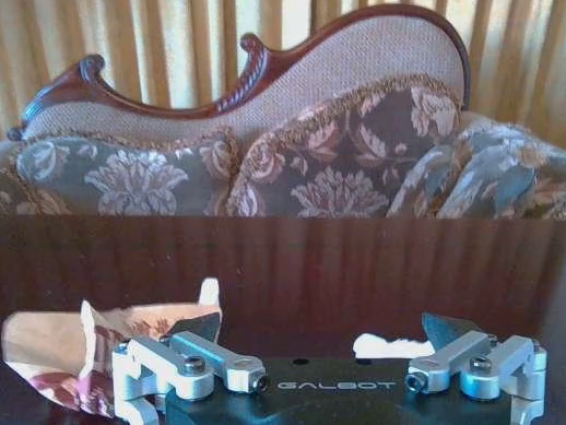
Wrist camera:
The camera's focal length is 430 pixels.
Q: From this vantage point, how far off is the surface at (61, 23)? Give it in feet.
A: Approximately 6.5 ft.
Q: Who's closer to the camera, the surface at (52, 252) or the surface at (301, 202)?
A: The surface at (52, 252).
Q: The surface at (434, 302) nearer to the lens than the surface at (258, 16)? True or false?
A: True.
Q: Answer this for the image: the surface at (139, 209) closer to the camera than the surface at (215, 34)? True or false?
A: True.
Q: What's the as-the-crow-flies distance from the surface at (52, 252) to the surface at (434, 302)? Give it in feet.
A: Approximately 1.2 ft.
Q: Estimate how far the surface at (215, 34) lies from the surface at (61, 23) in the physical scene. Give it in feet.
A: Approximately 2.3 ft.
